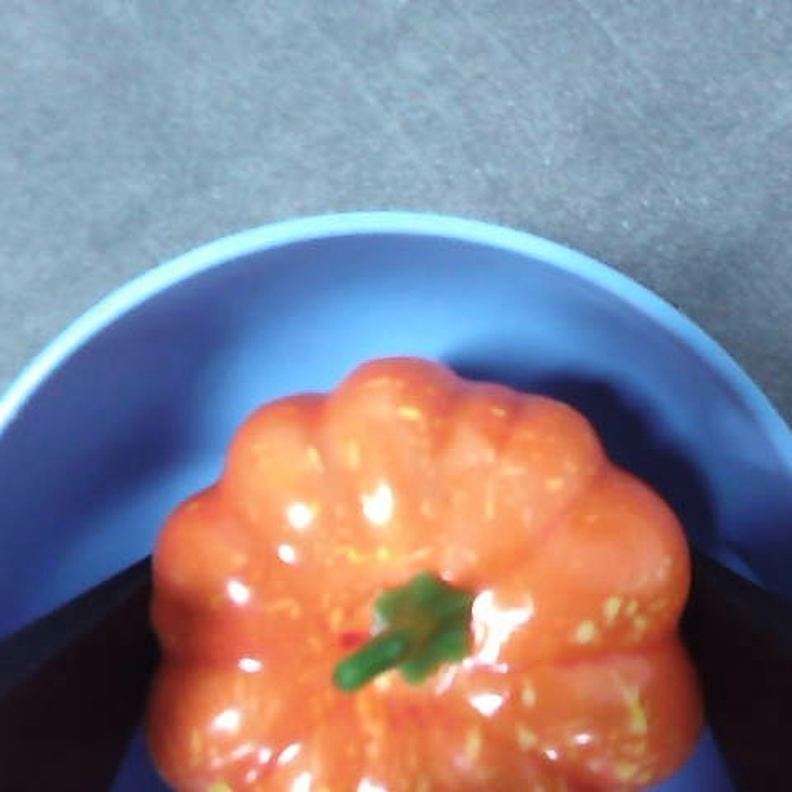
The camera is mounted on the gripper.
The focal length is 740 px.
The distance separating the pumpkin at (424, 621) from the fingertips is 3.3 cm.
